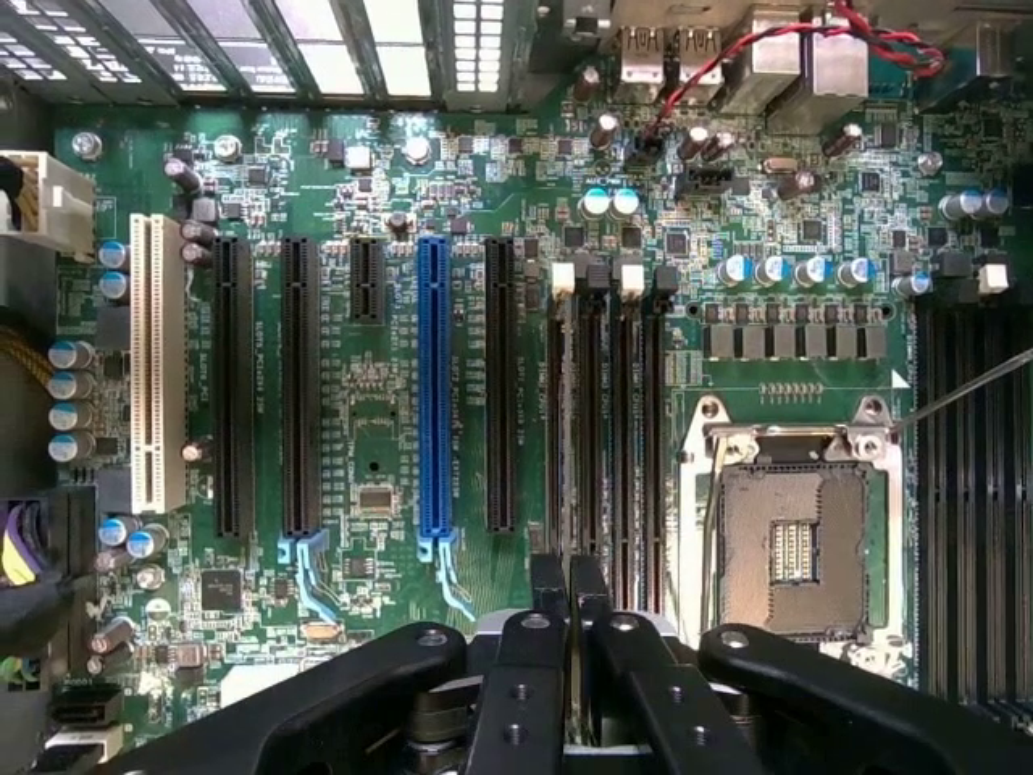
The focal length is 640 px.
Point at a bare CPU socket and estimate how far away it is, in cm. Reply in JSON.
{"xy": [799, 541], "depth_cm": 20.7}
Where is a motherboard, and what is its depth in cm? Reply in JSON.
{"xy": [373, 420], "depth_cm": 20.0}
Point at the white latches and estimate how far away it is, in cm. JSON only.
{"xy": [564, 280], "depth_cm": 18.5}
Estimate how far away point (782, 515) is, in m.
0.207
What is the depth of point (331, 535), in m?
0.199
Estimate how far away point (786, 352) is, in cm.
20.3
